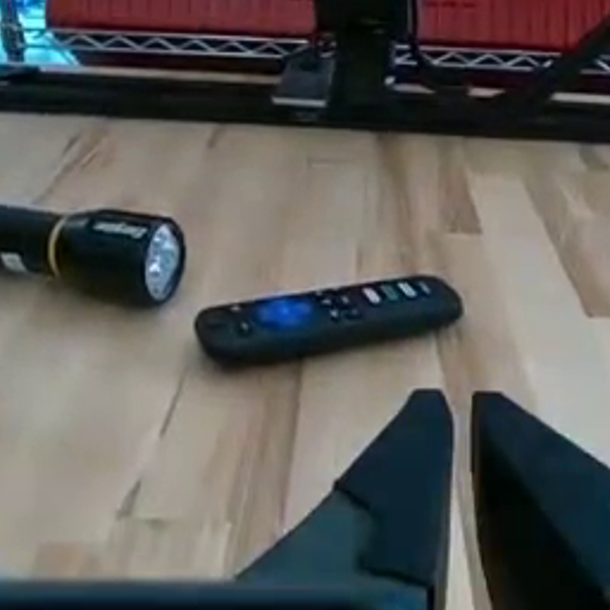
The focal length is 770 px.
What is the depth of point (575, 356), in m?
0.372
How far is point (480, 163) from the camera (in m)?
0.606
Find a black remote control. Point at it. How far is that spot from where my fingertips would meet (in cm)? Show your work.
Where the fingertips would meet: at (466, 431), depth ≈ 11.0 cm
Black remote control: at (332, 318), depth ≈ 36.8 cm
Ahead = object depth − fingertip depth = 36.8 − 11.0 = 25.8 cm
Right of the fingertips ≈ -4.0 cm
Down from the fingertips ≈ -0.9 cm
Total distance = √(ahead² + right² + down²) = √(25.8² + (-4.0)² + (-0.9)²) = 26.1 cm
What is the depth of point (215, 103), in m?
0.676
